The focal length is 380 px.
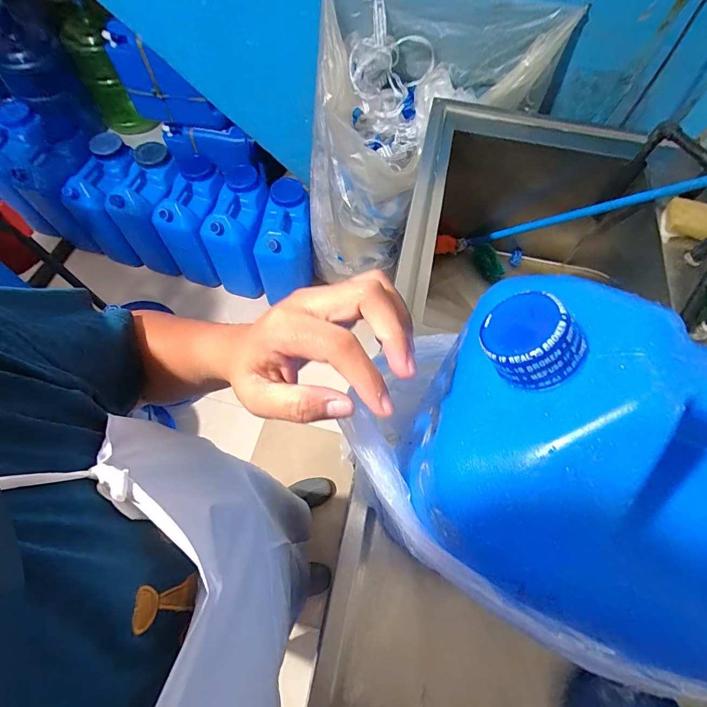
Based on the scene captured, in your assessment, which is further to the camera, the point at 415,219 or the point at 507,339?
the point at 415,219

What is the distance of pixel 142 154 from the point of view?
1506 mm

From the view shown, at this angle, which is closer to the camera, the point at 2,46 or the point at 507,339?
the point at 507,339

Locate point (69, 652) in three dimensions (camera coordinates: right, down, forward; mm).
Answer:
(-124, 131, 165)

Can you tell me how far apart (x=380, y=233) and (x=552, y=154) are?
0.478 metres

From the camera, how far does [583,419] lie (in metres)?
0.156

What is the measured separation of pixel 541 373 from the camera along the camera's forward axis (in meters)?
0.161

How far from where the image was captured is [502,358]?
163mm

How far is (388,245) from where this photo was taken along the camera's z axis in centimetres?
118.1

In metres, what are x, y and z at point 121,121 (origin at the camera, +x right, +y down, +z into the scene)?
(-1.121, -1.124, 1.830)

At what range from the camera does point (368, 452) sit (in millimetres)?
262

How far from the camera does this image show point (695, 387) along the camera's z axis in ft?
0.474

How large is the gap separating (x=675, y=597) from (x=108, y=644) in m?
0.273

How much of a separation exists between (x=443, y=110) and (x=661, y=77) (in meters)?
0.544

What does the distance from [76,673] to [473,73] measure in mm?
1287

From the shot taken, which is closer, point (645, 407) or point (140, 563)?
point (645, 407)

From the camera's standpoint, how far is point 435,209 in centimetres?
73.7

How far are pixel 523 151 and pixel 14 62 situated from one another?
2.115 meters

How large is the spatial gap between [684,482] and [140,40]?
1815 millimetres

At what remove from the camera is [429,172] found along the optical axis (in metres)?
0.788

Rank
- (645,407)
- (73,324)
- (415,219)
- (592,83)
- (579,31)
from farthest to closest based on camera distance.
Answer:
(592,83) > (579,31) > (415,219) > (73,324) > (645,407)

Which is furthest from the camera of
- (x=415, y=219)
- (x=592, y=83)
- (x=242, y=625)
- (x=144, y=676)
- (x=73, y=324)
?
(x=592, y=83)

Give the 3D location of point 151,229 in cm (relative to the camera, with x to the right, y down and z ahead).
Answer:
(-76.3, -46.8, 142.8)
